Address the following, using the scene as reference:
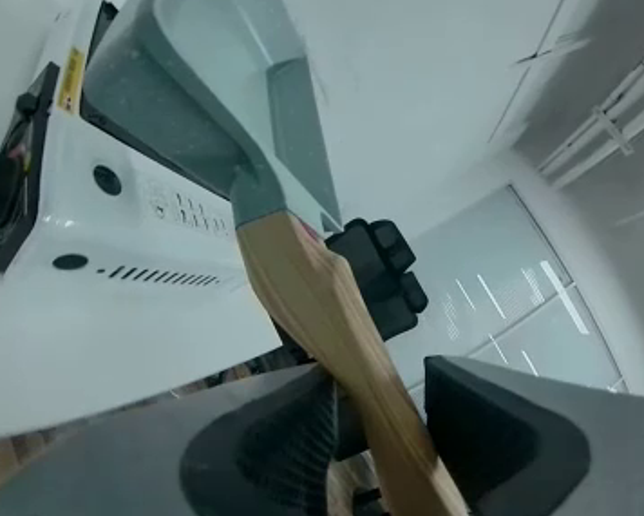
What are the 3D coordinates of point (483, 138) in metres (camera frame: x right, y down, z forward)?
(1.146, -0.861, 1.626)

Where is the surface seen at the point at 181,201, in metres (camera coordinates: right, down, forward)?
(-0.127, -0.048, 0.238)

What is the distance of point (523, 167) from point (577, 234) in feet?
2.76

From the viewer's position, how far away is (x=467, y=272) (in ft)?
7.08

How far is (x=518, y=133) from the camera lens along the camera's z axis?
1.81m

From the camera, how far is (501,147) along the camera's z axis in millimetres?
1981

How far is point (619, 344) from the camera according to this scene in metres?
1.60

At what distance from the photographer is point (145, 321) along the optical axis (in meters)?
0.24

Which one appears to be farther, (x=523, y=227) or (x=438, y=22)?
(x=523, y=227)

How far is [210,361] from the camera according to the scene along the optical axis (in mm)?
299

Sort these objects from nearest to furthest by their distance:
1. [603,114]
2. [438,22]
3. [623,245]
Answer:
[438,22]
[603,114]
[623,245]

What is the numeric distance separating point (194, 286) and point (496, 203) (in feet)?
8.43

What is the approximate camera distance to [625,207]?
169.5cm

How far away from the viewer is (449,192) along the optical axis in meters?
2.28

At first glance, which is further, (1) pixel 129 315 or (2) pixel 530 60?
(2) pixel 530 60

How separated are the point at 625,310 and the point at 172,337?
10.720 ft

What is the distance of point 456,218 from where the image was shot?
2.24 m

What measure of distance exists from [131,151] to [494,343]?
256.9 cm

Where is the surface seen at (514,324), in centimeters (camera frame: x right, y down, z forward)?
(162.8, 62.3, 198.0)

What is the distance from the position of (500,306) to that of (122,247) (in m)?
2.53

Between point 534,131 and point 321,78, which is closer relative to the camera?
point 321,78

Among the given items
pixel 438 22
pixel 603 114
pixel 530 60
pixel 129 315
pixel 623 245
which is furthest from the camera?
pixel 623 245

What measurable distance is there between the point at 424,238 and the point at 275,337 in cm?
211.0
